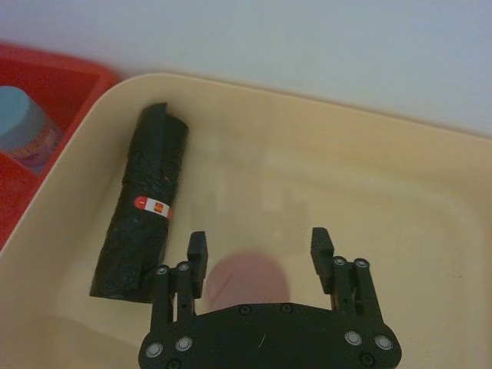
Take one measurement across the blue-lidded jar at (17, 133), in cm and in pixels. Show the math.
Physical size ≈ 4.7 cm
Opposite edges: (5, 153), (36, 104)
Apparent size = √((36 − 5)² + (153 − 104)²) = 58 px
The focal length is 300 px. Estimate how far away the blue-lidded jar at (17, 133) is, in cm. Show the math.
Depth = focal length × physical size / apparent size = 300 × 4.7 / 58 = 24.3 cm
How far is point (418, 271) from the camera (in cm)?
25.4
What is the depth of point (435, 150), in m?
0.234
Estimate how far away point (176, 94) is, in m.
0.264
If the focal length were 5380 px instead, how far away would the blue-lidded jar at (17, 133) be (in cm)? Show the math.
Depth = focal length × physical size / apparent size = 5380 × 4.7 / 58 = 436.0 cm
